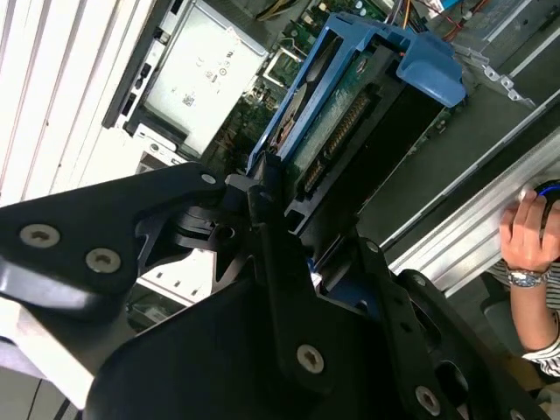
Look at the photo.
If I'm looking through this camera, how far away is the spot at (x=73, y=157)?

It's about 57.2 centimetres away.

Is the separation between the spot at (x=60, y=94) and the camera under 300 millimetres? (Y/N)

N

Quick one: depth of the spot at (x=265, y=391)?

Estimated at 6.2 centimetres.

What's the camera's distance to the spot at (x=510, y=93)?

32.5 centimetres, roughly.

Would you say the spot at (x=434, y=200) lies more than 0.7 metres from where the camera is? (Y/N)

N

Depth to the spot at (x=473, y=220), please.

Approximately 59.2 centimetres.

